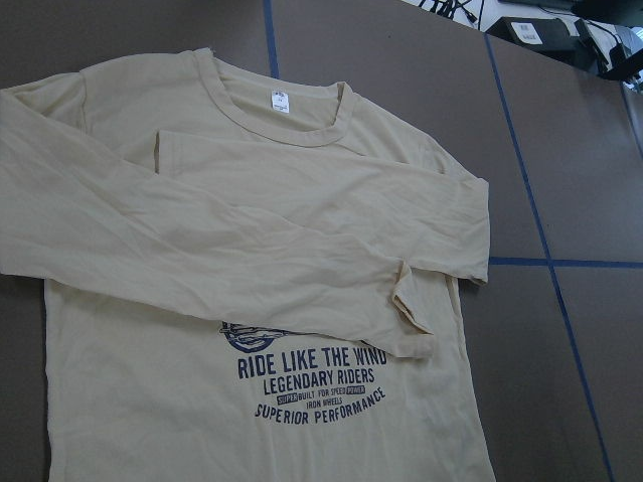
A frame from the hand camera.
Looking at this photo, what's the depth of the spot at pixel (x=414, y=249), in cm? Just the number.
52
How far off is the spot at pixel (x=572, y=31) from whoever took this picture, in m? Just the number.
1.07
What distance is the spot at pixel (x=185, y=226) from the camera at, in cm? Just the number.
41
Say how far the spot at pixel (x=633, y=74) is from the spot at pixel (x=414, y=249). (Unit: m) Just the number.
0.86
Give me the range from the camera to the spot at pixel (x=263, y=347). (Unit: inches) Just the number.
16
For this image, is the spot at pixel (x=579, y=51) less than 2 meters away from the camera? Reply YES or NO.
YES
